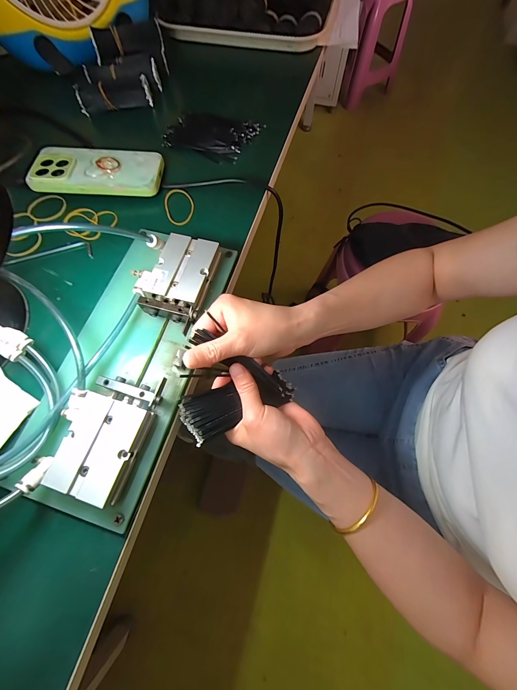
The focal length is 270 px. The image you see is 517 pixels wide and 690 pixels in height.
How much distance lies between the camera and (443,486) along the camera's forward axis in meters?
0.305

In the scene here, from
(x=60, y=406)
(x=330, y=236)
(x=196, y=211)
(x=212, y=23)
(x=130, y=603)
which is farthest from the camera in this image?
(x=330, y=236)

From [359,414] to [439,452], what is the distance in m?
0.171

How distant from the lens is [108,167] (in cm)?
33.8

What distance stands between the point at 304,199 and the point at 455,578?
1459 millimetres

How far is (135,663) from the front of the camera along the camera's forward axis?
74.1cm

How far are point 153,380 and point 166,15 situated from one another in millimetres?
625

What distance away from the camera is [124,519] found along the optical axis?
21.0cm

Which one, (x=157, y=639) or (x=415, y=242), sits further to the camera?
(x=157, y=639)

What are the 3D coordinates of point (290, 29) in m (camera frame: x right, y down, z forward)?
(0.052, -0.506, 0.435)

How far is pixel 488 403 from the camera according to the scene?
0.685 ft

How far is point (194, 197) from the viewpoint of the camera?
0.346m

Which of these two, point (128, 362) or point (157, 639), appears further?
point (157, 639)

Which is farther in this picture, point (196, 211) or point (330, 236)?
point (330, 236)

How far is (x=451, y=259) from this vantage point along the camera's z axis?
0.925 feet

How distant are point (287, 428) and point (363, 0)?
6.417ft

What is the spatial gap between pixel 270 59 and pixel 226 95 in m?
0.126

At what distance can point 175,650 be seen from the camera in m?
0.766

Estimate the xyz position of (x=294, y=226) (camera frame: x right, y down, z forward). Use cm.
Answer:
(17.9, -58.7, 133.5)

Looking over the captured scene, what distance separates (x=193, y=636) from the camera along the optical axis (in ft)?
2.541

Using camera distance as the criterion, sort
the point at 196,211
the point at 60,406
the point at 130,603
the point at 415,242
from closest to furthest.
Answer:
1. the point at 60,406
2. the point at 196,211
3. the point at 415,242
4. the point at 130,603

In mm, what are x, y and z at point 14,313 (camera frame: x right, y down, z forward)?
(-266, -34, 294)

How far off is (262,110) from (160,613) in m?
1.332
